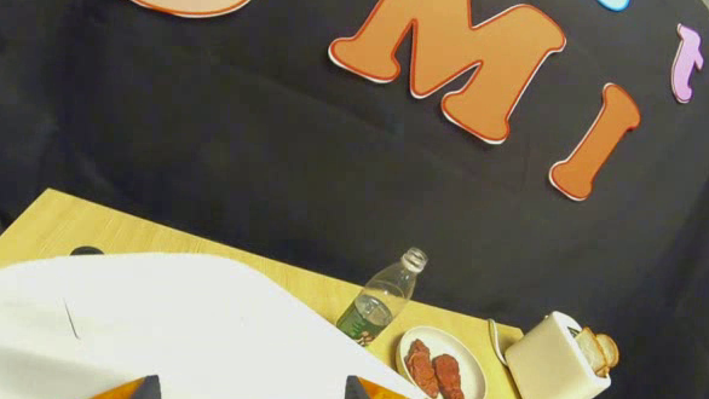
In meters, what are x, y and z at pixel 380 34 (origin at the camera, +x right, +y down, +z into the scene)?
(0.054, -0.281, 0.540)

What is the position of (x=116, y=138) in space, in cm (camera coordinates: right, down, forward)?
(-40.4, -13.2, 57.5)

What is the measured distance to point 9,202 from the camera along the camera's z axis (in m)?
0.615

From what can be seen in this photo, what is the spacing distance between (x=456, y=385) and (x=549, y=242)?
1.401 ft

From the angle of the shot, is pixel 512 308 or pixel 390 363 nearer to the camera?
pixel 390 363

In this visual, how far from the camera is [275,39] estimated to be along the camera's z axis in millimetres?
529

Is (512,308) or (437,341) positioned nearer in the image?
(437,341)

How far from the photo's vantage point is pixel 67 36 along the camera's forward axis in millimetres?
480

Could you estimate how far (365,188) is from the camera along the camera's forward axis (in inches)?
26.52

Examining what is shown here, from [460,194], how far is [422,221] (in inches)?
3.66

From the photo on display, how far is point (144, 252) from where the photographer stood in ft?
1.789

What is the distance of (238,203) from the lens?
66.6 centimetres

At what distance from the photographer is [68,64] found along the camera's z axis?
50.3 centimetres

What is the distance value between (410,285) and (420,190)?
0.263 metres

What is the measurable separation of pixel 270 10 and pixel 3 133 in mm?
603

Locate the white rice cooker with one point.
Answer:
(153, 339)

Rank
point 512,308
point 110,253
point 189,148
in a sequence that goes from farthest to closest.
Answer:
1. point 512,308
2. point 189,148
3. point 110,253

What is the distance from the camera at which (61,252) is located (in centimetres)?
44.0
